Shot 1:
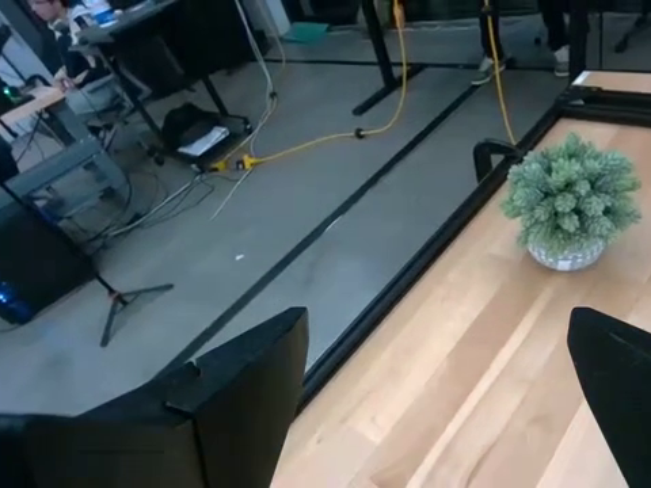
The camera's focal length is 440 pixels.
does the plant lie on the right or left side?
right
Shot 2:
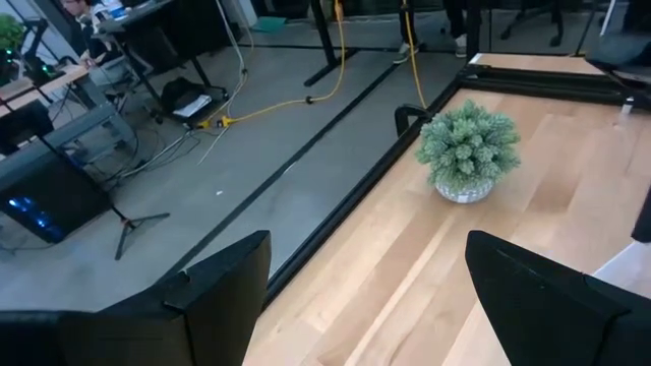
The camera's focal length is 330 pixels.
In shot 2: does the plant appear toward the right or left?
right
